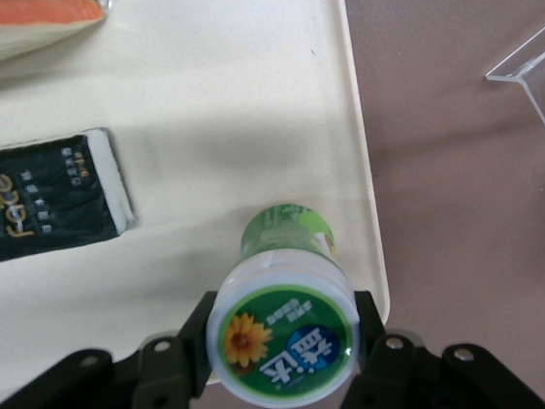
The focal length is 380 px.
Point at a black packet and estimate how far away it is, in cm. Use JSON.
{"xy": [54, 199], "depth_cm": 17.5}
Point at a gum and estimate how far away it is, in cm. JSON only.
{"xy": [281, 332], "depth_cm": 12.7}
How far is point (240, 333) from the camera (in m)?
0.126
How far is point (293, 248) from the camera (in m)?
0.142
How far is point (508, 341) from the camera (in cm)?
25.5
